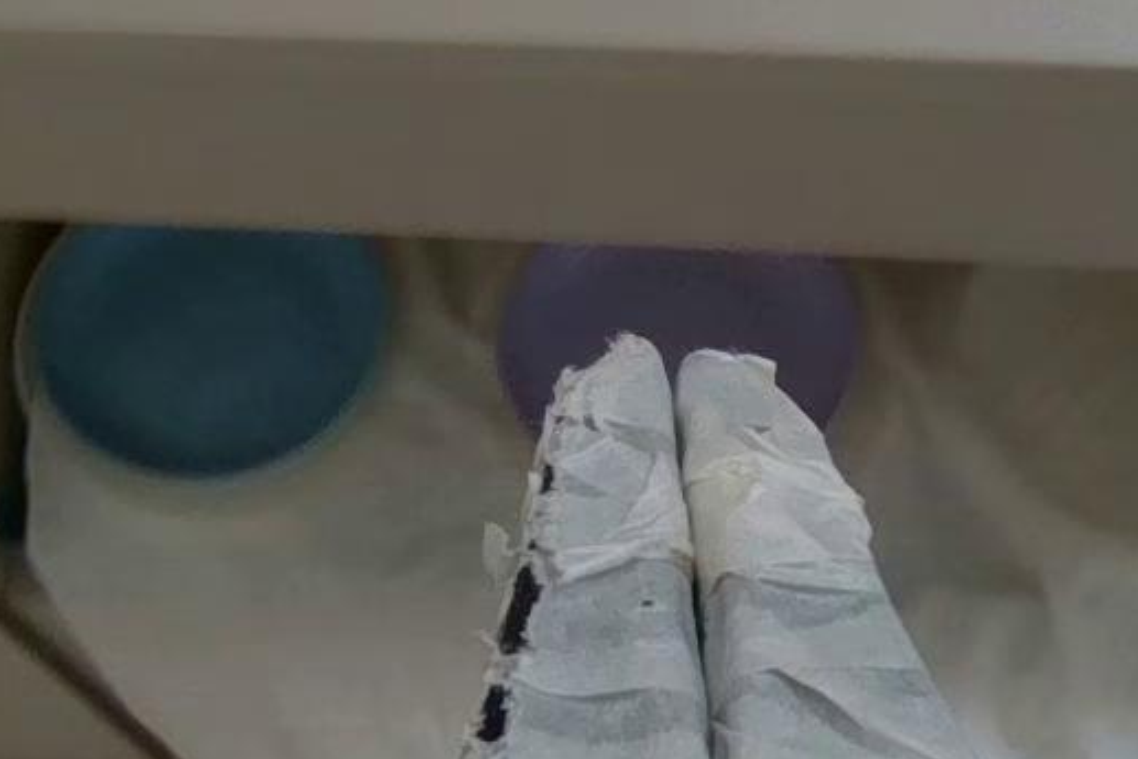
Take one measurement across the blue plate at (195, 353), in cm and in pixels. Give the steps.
Real size ≈ 19.4 cm
Edges: (30, 347), (378, 361)
Size in pixels = √((378 - 30)² + (361 - 347)²) = 348 px
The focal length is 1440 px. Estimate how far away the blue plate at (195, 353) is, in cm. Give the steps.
Distance = focal length · real size / size in pixels = 1440 · 19.4 / 348 = 80.3 cm
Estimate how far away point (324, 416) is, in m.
0.80
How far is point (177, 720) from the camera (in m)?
0.81
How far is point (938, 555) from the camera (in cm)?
78.5
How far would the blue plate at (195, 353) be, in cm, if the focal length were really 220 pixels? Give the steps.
Distance = focal length · real size / size in pixels = 220 · 19.4 / 348 = 12.3 cm
